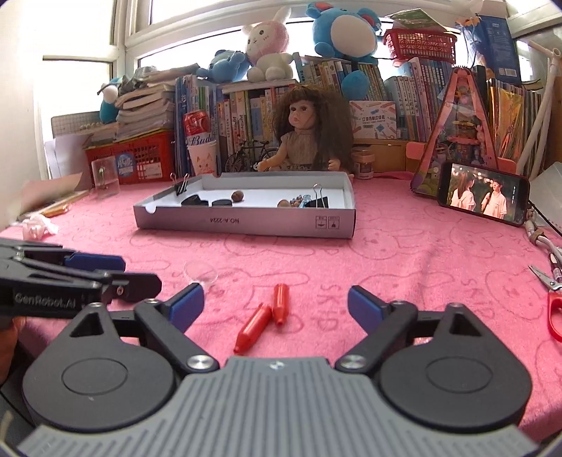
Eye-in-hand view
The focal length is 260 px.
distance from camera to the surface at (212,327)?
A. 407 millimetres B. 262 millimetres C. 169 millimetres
C

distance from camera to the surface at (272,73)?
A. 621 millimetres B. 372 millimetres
A

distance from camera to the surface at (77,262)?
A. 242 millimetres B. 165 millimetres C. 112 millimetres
B

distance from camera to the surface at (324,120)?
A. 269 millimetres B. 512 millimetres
B

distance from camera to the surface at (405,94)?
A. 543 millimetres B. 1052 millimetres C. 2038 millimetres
A

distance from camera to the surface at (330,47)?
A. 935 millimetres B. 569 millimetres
B

